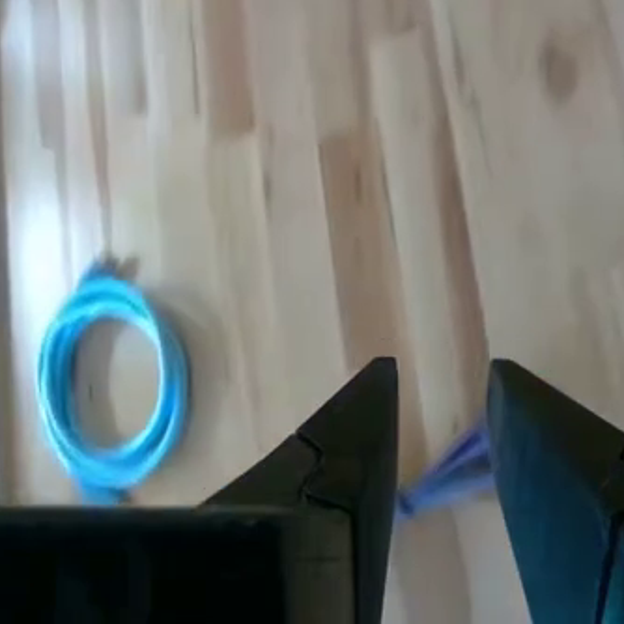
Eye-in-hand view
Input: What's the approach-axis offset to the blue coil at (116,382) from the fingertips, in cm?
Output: 29.1
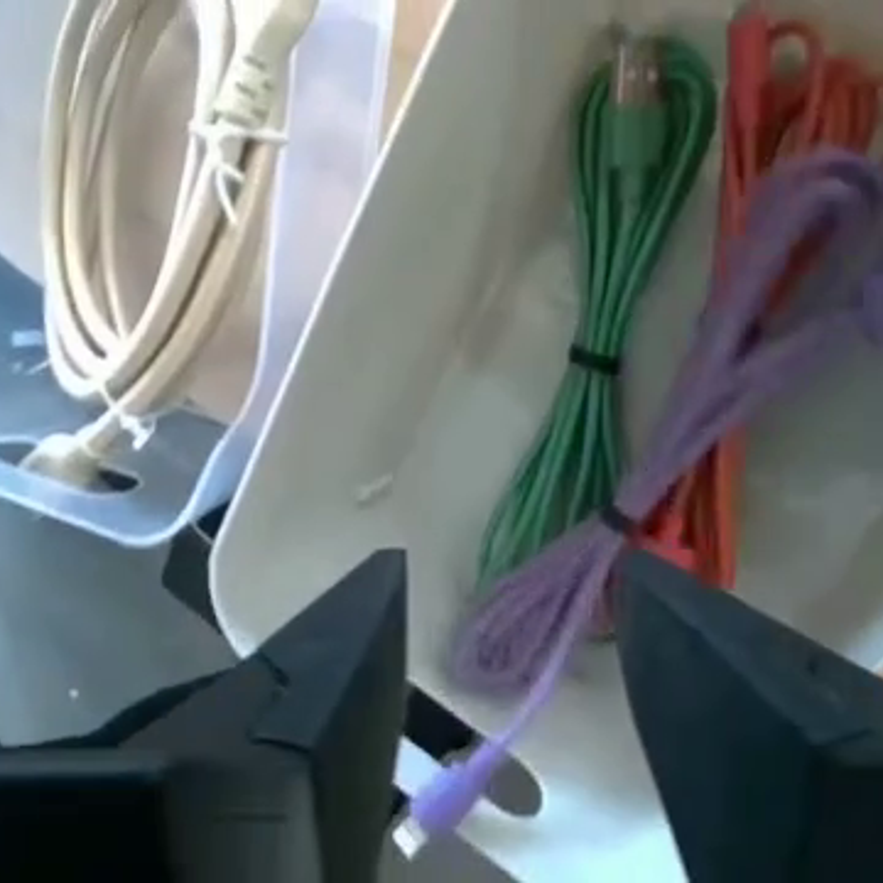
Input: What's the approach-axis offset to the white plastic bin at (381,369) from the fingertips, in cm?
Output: 11.0
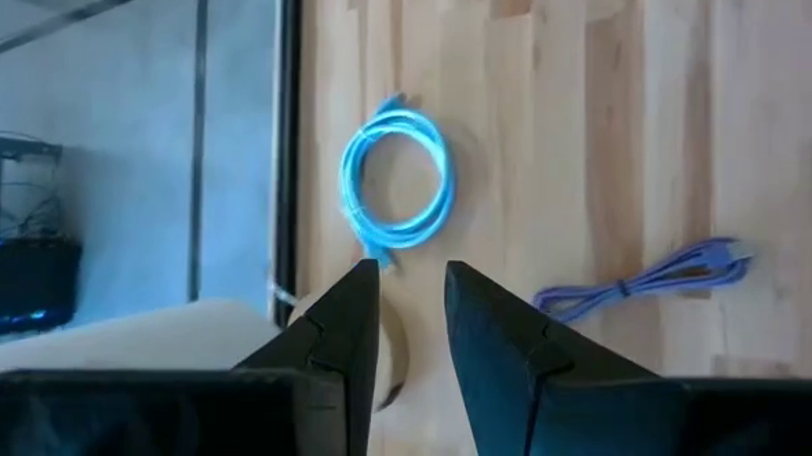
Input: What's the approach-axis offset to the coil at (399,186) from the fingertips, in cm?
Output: 35.9
